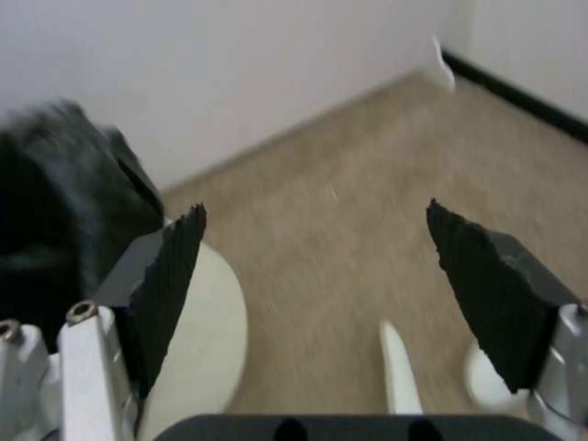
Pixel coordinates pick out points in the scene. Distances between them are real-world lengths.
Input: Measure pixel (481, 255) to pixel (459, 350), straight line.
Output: 52.5 centimeters
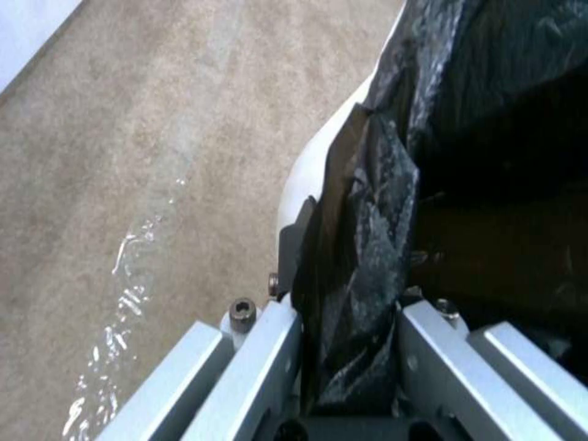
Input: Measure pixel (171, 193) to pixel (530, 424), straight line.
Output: 44.6 centimeters
